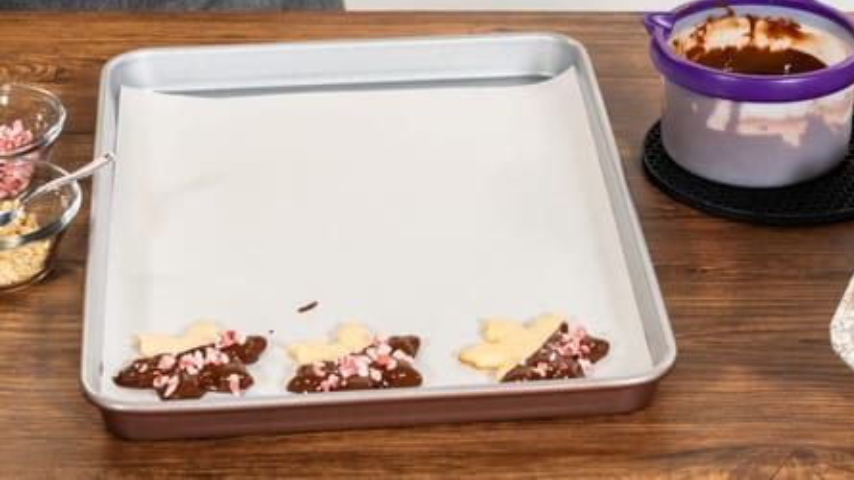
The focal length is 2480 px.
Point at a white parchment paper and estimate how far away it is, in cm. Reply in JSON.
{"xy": [365, 219], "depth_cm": 153.0}
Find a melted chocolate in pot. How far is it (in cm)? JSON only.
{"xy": [755, 50], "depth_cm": 161.9}
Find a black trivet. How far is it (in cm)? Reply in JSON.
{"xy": [797, 198], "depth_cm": 156.3}
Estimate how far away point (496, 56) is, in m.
1.70
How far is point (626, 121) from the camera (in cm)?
166.4
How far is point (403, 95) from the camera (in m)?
1.67
